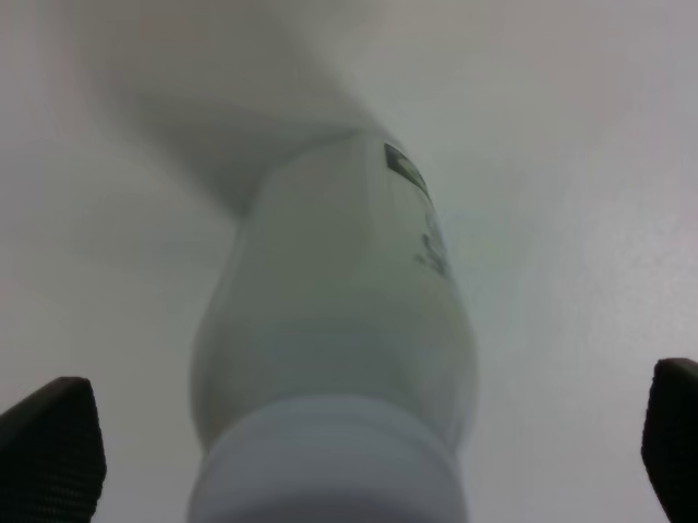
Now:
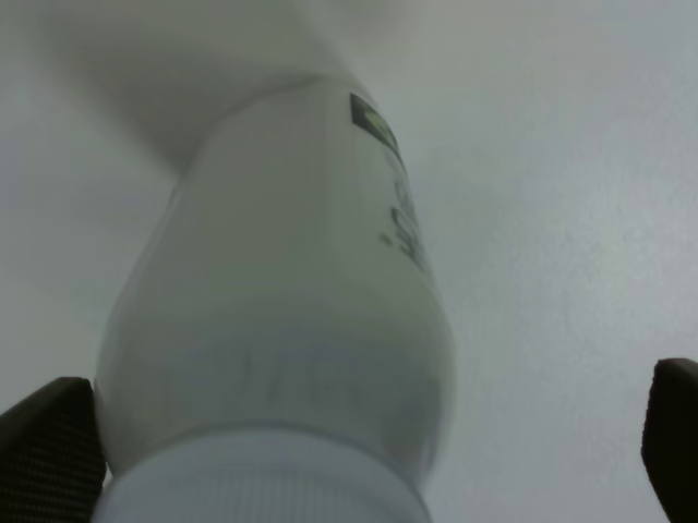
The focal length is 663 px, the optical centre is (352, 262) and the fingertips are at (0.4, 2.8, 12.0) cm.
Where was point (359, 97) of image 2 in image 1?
[392, 146]
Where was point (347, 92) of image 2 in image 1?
[381, 143]
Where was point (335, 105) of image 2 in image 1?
[369, 153]
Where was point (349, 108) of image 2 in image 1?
[384, 156]
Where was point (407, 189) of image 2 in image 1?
[435, 220]
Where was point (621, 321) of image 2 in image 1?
[627, 337]
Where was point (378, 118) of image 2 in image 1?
[409, 163]
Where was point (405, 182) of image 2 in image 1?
[433, 215]
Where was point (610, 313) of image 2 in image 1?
[617, 330]
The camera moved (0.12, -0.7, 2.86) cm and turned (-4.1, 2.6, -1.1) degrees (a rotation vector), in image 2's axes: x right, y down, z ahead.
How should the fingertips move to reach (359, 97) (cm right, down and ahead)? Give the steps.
In image 1: (392, 146)
Lens distortion: small
Without the rotation = (392, 146) rotated by (4.1, -2.6, 1.1) degrees = (365, 97)
Disparity in x = 365 - 359 = 6 px, too small to triangulate
Depth by eye ≈ 17.6 cm
Right of the camera = (x - centre x) × depth / focal length = (359 - 352) × 17.6 / 663 = 0.2 cm
Down from the camera = (y - centre y) × depth / focal length = (97 - 262) × 17.6 / 663 = -4.4 cm
Offset = (right, down, depth) - fingertips = (0.2, -4.4, 17.6) - (0.4, 2.8, 12.0) = (-0.2, -7.2, 5.6) cm
Is that point where the fingertips would close? no
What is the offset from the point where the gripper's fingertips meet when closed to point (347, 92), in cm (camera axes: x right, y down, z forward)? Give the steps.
In image 1: (381, 143)
Lens distortion: small
Without the rotation = (381, 143) rotated by (4.1, -2.6, 1.1) degrees = (354, 94)
Disparity in x = 354 - 347 = 7 px, too small to triangulate
Depth by eye ≈ 17.5 cm
Right of the camera = (x - centre x) × depth / focal length = (347 - 352) × 17.5 / 663 = -0.1 cm
Down from the camera = (y - centre y) × depth / focal length = (92 - 262) × 17.5 / 663 = -4.5 cm
Offset = (right, down, depth) - fingertips = (-0.1, -4.5, 17.5) - (0.4, 2.8, 12.0) = (-0.5, -7.3, 5.5) cm
Is that point where the fingertips would close? no
